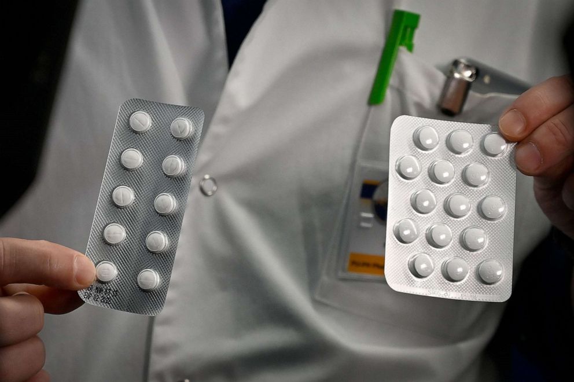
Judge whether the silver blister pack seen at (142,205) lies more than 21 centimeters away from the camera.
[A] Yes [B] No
A

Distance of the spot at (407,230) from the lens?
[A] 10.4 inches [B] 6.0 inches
A

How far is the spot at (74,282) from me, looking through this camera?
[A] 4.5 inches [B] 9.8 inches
B

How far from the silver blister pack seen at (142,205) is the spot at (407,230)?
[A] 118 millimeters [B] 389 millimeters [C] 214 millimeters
A

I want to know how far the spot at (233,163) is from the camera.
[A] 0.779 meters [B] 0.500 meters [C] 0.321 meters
C

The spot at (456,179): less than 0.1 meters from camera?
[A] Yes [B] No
B

